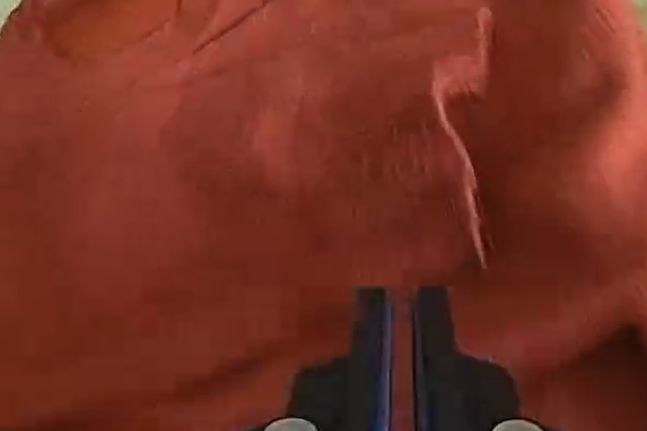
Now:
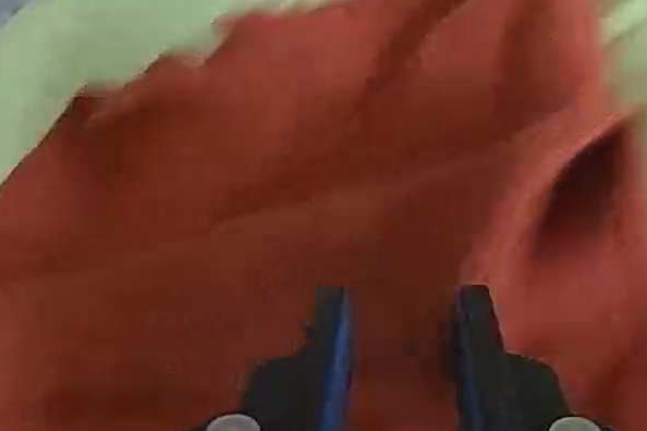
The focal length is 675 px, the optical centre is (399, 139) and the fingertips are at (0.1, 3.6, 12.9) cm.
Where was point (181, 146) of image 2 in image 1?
[146, 11]
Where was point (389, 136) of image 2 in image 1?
out of view
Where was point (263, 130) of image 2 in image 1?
out of view
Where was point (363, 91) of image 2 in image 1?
out of view
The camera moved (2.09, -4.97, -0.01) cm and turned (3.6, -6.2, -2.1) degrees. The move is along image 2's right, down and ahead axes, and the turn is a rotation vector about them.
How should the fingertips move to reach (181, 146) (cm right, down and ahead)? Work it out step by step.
Same point in image 1: (146, 11)
Lens distortion: too large to triangulate
Depth by eye ≈ 30.4 cm
Right of the camera ≈ -10.2 cm
Down from the camera ≈ 0.3 cm
From the fingertips = (right, down, depth) − fingertips = (-10.2, 0.3, 30.4) − (0.1, 3.6, 12.9) = (-10.3, -3.3, 17.5) cm
Between the fingers? no
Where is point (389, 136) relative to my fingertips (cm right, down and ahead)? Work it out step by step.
Same point in image 1: out of view, so can't triangulate
Depth by eye ≈ 22.9 cm
Right of the camera = (x − centre x) × depth ÷ focal length = (389 − 399) × 22.9 ÷ 675 = -0.3 cm
Down from the camera = (y − centre y) × depth ÷ focal length = (136 − 139) × 22.9 ÷ 675 = -0.1 cm
From the fingertips = (right, down, depth) − fingertips = (-0.3, -0.1, 22.9) − (0.1, 3.6, 12.9) = (-0.4, -3.7, 10.0) cm
Between the fingers? no
